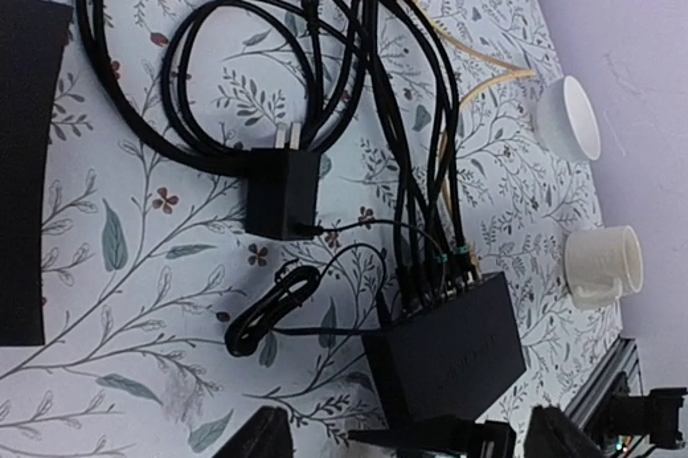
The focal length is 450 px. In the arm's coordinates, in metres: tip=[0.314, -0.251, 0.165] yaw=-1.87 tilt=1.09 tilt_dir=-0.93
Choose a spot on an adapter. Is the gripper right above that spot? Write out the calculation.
Adapter: at (282, 191)
Spot straight below the gripper: (172, 377)
Gap right in the image ≈ 0.039 m
Gap up in the image ≈ 0.102 m
Image right, in the arm's axes = (cos(yaw), sin(yaw)) = (cos(-1.87), sin(-1.87)) = (-0.295, -0.956)
Image up, in the arm's axes = (-sin(yaw), cos(yaw)) = (0.956, -0.295)
Move = gap right × image right + gap up × image up = 0.039 × (-0.295, -0.956) + 0.102 × (0.956, -0.295) = (0.086, -0.067) m
Target = tip + move = (0.314, -0.251) + (0.086, -0.067) = (0.400, -0.318) m
Distance to move = √(0.086² + (-0.067)²) = 0.109 m
Lined up (within 0.02 m)? 0.109 ≥ 0.02, so no
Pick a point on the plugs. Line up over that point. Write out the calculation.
Plugs: at (437, 275)
Spot straight below the gripper: (172, 377)
Gap right in the image ≈ 0.191 m
Gap up in the image ≈ 0.080 m
Image right, in the arm's axes = (cos(yaw), sin(yaw)) = (cos(-1.87), sin(-1.87)) = (-0.295, -0.956)
Image up, in the arm's axes = (-sin(yaw), cos(yaw)) = (0.956, -0.295)
Move = gap right × image right + gap up × image up = 0.191 × (-0.295, -0.956) + 0.080 × (0.956, -0.295) = (0.020, -0.206) m
Target = tip + move = (0.314, -0.251) + (0.020, -0.206) = (0.334, -0.457) m
Distance to move = √(0.020² + (-0.206)²) = 0.207 m
Already lined up (within 0.02 m)? 0.207 ≥ 0.02, so no
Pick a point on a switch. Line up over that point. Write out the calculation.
Switch: at (445, 352)
Spot straight below the gripper: (172, 377)
Gap right in the image ≈ 0.186 m
Gap up in the image ≈ 0.021 m
Image right, in the arm's axes = (cos(yaw), sin(yaw)) = (cos(-1.87), sin(-1.87)) = (-0.295, -0.956)
Image up, in the arm's axes = (-sin(yaw), cos(yaw)) = (0.956, -0.295)
Move = gap right × image right + gap up × image up = 0.186 × (-0.295, -0.956) + 0.021 × (0.956, -0.295) = (-0.035, -0.184) m
Target = tip + move = (0.314, -0.251) + (-0.035, -0.184) = (0.279, -0.435) m
Distance to move = √((-0.035)² + (-0.184)²) = 0.187 m
Already lined up (within 0.02 m)? 0.187 ≥ 0.02, so no
